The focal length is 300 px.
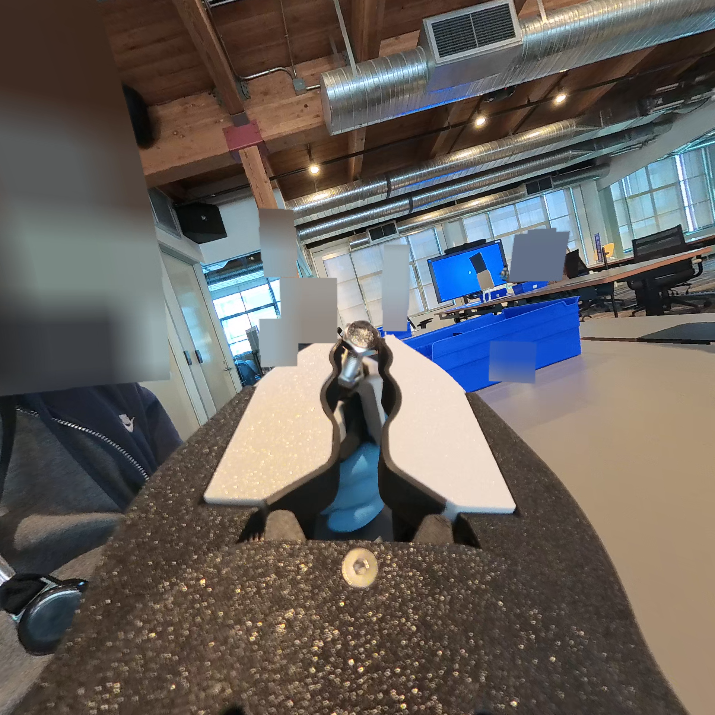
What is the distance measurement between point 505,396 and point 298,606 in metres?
0.469

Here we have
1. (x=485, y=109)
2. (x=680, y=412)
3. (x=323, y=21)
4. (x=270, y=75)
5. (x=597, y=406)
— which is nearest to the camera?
(x=680, y=412)

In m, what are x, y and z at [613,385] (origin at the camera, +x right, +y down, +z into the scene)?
(0.322, 0.035, 0.377)

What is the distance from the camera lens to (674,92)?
14.916ft

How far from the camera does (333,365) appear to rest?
0.358 feet

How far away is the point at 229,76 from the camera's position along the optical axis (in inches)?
94.21

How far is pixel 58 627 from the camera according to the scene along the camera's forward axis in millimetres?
171

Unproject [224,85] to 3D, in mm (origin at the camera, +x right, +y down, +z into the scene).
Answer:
(-1080, -2203, 2432)

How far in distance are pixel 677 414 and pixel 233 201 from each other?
4.813 meters

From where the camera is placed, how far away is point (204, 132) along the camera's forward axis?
279.8 cm

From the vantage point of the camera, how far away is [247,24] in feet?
7.613

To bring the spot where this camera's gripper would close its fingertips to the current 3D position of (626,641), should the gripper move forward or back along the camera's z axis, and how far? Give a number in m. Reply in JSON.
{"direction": "back", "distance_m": 0.098}

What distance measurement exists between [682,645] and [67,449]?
39.7 cm

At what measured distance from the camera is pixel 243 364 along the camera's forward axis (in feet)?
14.987

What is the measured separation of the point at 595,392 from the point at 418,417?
40.3cm

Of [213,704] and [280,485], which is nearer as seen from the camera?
[213,704]

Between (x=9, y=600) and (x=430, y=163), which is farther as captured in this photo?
(x=430, y=163)

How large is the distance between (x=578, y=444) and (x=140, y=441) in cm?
45.4

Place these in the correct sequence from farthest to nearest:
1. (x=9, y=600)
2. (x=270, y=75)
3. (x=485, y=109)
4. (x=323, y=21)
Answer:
(x=485, y=109) > (x=270, y=75) > (x=323, y=21) > (x=9, y=600)

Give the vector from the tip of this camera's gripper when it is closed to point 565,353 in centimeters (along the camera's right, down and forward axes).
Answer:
(36.7, 0.2, 38.6)

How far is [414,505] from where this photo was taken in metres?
0.069

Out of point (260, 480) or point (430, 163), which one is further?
point (430, 163)

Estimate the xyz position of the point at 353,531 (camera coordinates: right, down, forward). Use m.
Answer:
(-0.003, 0.146, 0.252)

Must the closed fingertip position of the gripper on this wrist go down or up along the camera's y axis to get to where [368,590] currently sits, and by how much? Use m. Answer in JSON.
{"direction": "down", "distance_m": 0.045}

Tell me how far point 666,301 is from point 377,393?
4.969m

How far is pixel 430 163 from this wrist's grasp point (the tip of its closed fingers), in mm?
5267

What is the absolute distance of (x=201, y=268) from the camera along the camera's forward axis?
4012mm
